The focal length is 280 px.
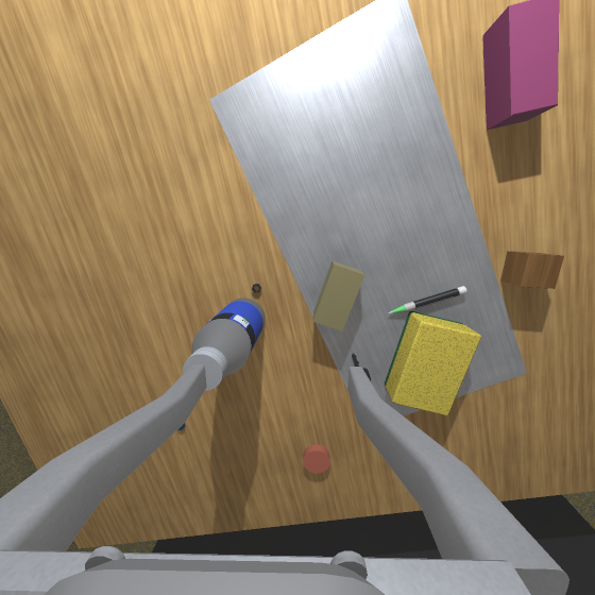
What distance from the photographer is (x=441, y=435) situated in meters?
0.355

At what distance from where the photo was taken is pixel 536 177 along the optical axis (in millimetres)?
279

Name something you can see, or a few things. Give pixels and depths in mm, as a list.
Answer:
- pen (430, 300): 306 mm
- sponge (430, 362): 291 mm
- cap (316, 458): 361 mm
- bottle (226, 340): 229 mm
- block (338, 295): 285 mm

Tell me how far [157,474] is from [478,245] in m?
0.506

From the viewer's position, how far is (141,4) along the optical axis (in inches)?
10.36

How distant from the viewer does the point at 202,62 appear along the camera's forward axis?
10.69 inches

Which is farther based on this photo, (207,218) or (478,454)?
(478,454)

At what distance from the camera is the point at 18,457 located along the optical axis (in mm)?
1623

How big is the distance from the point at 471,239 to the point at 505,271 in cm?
5.0

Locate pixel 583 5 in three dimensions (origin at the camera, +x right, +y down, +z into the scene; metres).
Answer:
(0.250, -0.255, 0.244)

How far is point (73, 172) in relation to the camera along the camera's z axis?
0.304m

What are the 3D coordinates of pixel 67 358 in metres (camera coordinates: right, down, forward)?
(-0.296, 0.079, 0.360)

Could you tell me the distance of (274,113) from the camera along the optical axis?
0.278 metres

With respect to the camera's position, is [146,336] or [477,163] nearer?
[477,163]

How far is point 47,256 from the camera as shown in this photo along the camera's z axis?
0.329 meters

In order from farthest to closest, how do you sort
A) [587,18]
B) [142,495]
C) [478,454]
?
1. [142,495]
2. [478,454]
3. [587,18]

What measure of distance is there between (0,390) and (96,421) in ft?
0.440

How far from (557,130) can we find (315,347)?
0.324m
